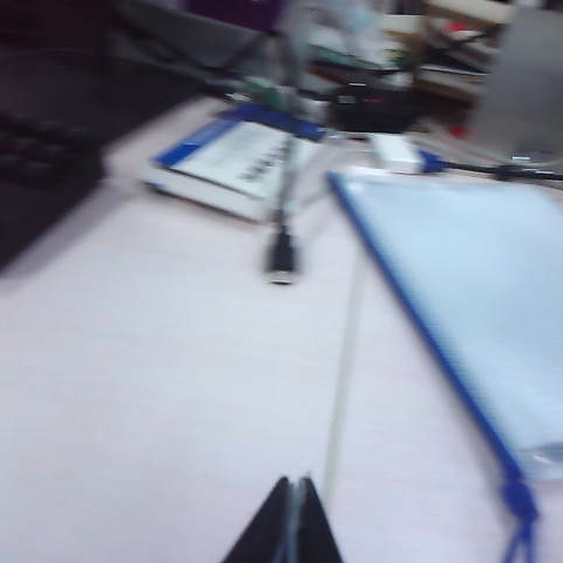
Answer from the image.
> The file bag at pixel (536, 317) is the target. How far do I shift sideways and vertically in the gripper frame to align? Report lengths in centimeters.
right by 14.4 cm, down by 13.0 cm
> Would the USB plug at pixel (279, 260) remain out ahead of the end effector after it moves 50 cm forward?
no
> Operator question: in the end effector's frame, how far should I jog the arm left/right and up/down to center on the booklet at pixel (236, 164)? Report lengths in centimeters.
left by 8.3 cm, down by 4.5 cm
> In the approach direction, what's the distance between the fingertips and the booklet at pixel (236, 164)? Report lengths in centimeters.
35.5 cm
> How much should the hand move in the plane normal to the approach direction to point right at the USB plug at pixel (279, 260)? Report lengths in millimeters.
left by 38 mm, down by 80 mm
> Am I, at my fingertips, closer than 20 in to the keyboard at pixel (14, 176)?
yes
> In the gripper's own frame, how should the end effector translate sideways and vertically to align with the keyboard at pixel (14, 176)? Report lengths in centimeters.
left by 19.5 cm, down by 2.2 cm
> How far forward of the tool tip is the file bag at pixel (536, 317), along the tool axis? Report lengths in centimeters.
26.3 cm
